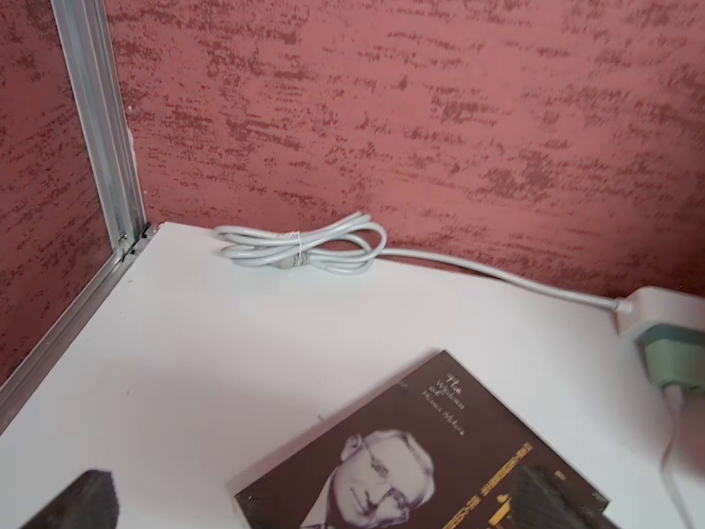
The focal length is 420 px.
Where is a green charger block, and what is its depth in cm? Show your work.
Pixel: (678, 354)
Endpoints: (677, 326), (677, 384)
Apparent size = 384 − 326 = 58 px
True size ≈ 4.8 cm
Distance from the camera = focal length × true size / apparent size = 420 × 4.8 / 58 = 34.8 cm
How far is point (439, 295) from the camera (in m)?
0.445
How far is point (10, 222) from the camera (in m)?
0.365
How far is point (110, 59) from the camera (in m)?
0.422
